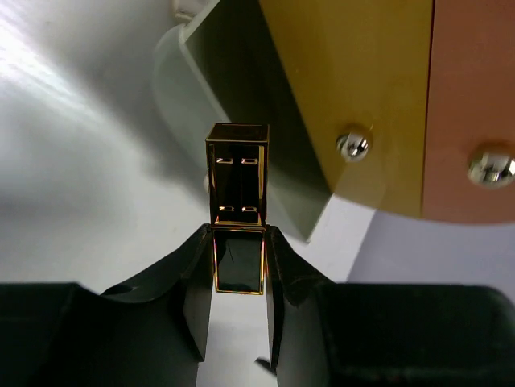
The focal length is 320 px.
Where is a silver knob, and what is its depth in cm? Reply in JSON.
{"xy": [352, 145], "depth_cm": 19.8}
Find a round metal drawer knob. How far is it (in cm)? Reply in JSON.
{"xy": [492, 169], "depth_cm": 15.8}
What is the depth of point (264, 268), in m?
0.147
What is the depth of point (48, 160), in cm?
19.2
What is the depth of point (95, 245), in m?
0.232
